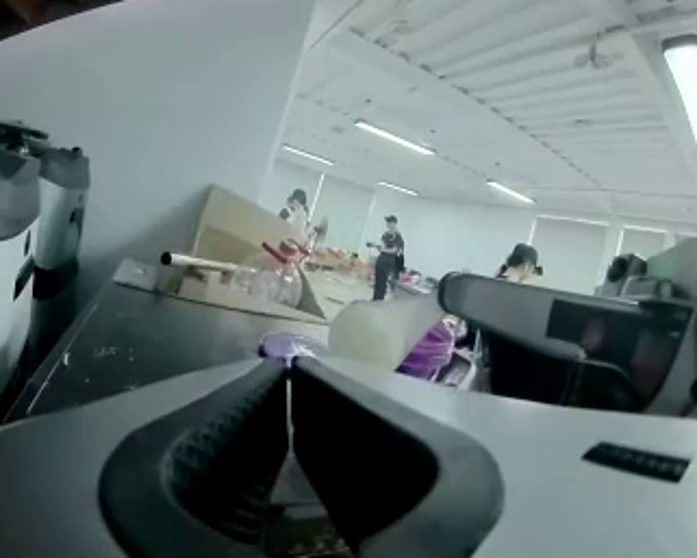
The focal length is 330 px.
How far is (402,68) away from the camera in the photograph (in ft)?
7.92

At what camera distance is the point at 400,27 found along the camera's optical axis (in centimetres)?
194.0

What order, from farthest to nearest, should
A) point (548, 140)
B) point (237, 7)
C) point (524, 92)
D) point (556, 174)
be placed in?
point (556, 174), point (548, 140), point (524, 92), point (237, 7)

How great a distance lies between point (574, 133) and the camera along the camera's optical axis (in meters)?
2.93

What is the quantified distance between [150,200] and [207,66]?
28.77 inches

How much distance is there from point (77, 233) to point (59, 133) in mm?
540

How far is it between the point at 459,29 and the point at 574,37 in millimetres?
765

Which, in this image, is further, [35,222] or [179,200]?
[179,200]

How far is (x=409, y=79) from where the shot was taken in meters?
2.48

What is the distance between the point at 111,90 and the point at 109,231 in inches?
26.78

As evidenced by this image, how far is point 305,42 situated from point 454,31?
44.75 inches

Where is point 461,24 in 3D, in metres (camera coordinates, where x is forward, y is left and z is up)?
(1.769, -0.836, 1.628)

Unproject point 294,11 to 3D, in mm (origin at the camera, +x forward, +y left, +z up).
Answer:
(1389, 247, 1437)

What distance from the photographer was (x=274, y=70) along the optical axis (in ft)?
4.78

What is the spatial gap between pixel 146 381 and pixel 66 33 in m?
1.62

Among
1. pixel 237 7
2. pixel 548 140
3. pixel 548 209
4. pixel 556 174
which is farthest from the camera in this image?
pixel 548 209

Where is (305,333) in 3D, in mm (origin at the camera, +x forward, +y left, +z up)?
(792, 101, -131)

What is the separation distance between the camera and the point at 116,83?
3.517 ft

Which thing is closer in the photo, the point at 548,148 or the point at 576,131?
the point at 576,131

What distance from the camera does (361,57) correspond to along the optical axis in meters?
2.21

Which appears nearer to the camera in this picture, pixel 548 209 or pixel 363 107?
pixel 363 107

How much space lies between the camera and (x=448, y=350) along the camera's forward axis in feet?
1.54

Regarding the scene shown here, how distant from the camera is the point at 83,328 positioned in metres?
0.42
